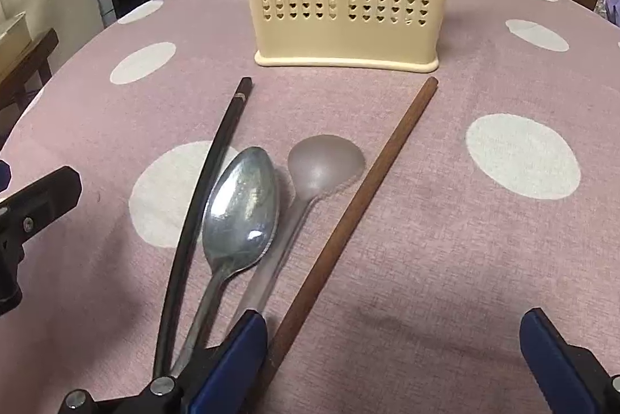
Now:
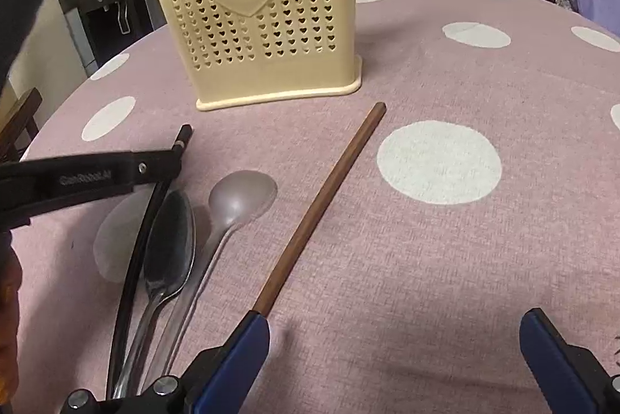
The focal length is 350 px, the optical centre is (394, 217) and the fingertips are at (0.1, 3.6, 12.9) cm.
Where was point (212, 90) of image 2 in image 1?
[278, 45]
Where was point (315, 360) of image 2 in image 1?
[426, 348]
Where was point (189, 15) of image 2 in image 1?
out of view
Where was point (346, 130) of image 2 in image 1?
[431, 109]
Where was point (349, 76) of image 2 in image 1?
[430, 55]
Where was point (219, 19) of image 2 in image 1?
out of view
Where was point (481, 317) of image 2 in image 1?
[575, 310]
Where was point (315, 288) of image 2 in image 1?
[420, 271]
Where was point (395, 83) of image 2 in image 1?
[472, 69]
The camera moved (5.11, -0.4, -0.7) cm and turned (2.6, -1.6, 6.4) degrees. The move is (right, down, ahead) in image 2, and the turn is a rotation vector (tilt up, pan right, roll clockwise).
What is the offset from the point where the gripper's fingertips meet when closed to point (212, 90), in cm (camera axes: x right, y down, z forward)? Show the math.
In image 1: (278, 45)
Lens distortion: too large to triangulate
Estimated depth ≈ 22.6 cm
Right of the camera ≈ -13.7 cm
Down from the camera ≈ -9.6 cm
From the fingertips = (right, down, depth) - fingertips = (-13.7, -9.6, 22.6) - (0.1, 3.6, 12.9) = (-13.8, -13.2, 9.7) cm
If I closed now, would that point be between the fingertips? no
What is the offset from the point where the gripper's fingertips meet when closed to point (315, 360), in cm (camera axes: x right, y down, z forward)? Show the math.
In image 1: (426, 348)
Lens distortion: significant, but it mostly cancels in the depth
Without the rotation = (426, 348) rotated by (-2.6, 1.6, -6.4) degrees = (452, 362)
Disparity in x = 452 - 315 = 137 px
Pixels from centre = 452 - 394 = 58 px
Depth = (focal length × move right - pixels from centre × move ahead) / disparity = (350 × 5.11 - 58 × (-0.7)) / 137 = (1788.5 - (-40.6)) / 137 = 1829.1 / 137 = 13.4 cm
Right of the camera ≈ -3.3 cm
Down from the camera ≈ 5.9 cm
From the fingertips = (right, down, depth) - fingertips = (-3.3, 5.9, 13.4) - (0.1, 3.6, 12.9) = (-3.4, 2.3, 0.5) cm
If I closed now, would that point be between the fingertips? no
